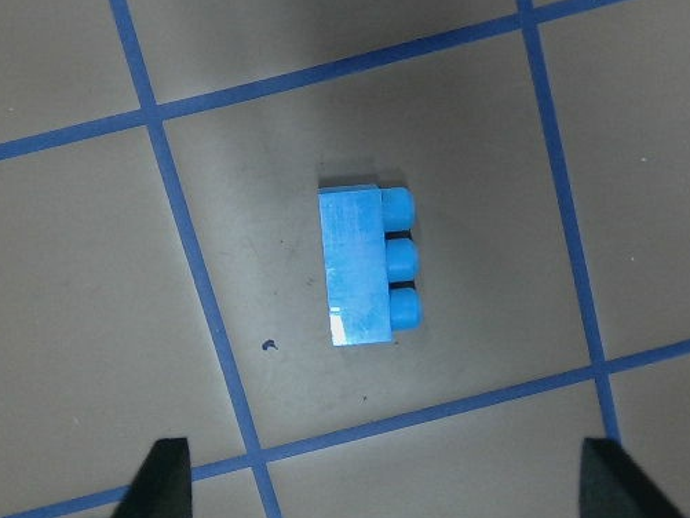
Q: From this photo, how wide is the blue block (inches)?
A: 2.2
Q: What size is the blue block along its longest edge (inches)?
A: 3.8
